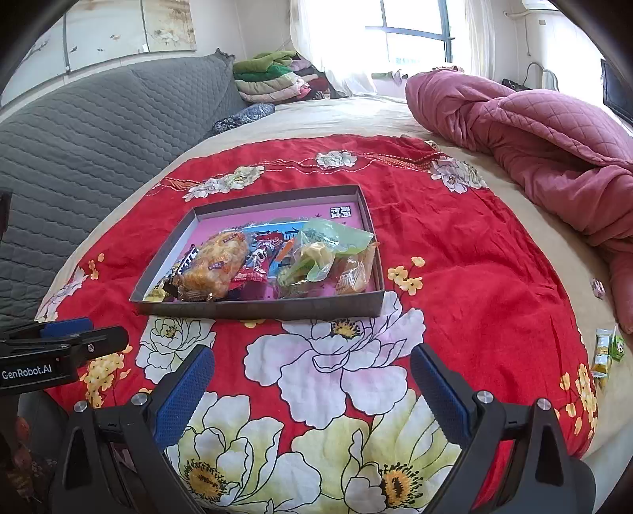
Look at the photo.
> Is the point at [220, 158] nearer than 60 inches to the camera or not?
yes
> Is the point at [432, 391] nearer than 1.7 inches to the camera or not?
no
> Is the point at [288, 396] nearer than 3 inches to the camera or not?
no
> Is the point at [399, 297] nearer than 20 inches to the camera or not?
yes
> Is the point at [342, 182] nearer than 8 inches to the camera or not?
no
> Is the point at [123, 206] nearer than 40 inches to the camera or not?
yes
